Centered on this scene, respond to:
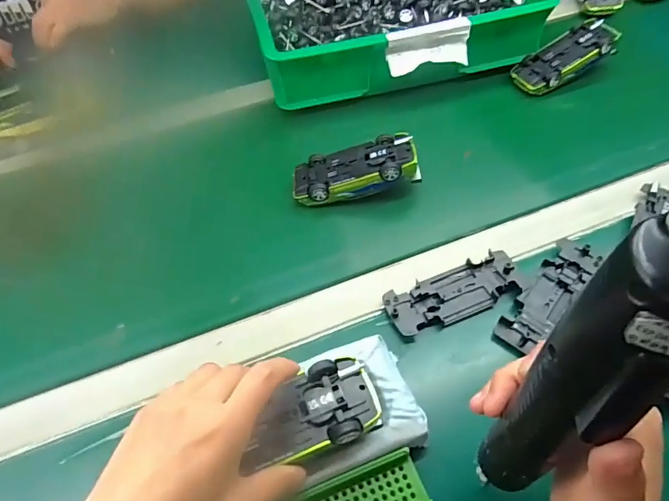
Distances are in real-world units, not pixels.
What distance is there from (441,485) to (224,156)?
40.8 centimetres

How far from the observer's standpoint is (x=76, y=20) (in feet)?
2.021

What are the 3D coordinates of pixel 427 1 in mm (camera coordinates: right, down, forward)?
(118, -316, 574)

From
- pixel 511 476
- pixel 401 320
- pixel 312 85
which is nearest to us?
pixel 511 476

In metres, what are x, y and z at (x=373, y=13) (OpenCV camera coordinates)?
(0.054, -0.328, 0.625)

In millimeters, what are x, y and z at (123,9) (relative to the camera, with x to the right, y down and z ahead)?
(-310, -353, 662)

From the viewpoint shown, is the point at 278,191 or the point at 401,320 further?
the point at 278,191

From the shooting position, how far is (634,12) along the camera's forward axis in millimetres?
692

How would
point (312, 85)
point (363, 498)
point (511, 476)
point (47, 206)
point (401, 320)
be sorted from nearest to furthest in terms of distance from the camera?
point (511, 476) < point (363, 498) < point (401, 320) < point (47, 206) < point (312, 85)

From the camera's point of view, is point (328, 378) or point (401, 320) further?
point (401, 320)

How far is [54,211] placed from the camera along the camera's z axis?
1.537 feet

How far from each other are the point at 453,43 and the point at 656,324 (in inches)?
19.42

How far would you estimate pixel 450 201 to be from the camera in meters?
0.505

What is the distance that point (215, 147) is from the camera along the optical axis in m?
0.536

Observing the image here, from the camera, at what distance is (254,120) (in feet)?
1.834

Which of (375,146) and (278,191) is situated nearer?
(375,146)

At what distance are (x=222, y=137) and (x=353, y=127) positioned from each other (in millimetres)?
160

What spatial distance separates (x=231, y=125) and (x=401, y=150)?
0.729 ft

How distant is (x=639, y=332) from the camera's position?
0.136m

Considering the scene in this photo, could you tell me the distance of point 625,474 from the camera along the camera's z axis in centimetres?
16.2

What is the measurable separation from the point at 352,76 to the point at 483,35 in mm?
163

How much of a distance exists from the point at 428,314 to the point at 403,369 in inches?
2.03

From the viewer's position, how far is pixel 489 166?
0.509 metres
